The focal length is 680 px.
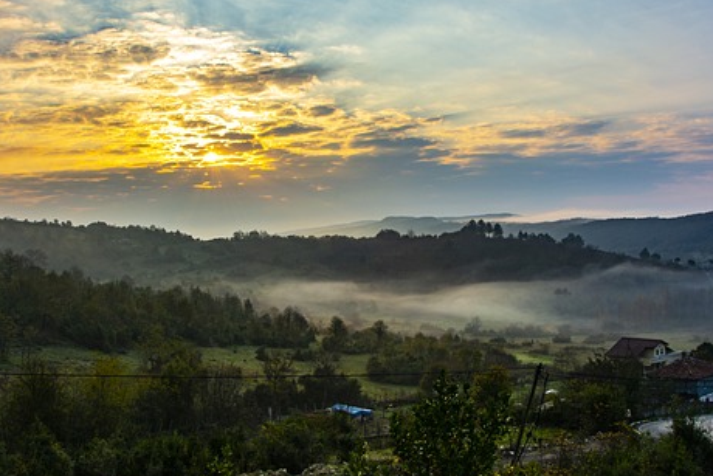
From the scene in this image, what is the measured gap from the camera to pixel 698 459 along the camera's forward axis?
109 feet

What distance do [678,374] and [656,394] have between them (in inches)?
599

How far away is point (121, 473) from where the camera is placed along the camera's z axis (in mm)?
29230

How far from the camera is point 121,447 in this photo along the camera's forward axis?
31025 millimetres

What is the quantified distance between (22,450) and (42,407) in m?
3.78

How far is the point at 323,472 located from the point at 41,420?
13.4 m

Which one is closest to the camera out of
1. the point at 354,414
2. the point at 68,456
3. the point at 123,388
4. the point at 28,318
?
the point at 68,456

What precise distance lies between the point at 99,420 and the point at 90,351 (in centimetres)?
3517

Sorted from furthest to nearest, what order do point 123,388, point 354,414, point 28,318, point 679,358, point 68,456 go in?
point 679,358 > point 28,318 > point 354,414 > point 123,388 > point 68,456

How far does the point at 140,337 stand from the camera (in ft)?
240

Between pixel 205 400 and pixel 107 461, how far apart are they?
1529cm

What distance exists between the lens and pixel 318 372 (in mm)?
66884

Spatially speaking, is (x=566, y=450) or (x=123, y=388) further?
(x=123, y=388)

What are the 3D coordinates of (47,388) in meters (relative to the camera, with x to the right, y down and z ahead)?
(-14.67, 7.13, 32.05)

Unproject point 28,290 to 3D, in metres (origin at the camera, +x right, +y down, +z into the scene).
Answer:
(-34.43, 5.54, 70.78)

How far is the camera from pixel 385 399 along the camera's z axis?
62288 mm

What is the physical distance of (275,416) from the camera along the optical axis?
52.8 meters

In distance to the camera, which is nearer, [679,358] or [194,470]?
[194,470]

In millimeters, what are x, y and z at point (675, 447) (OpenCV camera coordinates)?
(14302, 9404, 30868)

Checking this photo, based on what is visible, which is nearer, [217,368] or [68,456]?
[68,456]

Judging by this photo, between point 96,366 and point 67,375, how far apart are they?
5.72 m

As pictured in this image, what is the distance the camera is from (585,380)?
50271 millimetres

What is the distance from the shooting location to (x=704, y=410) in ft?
190
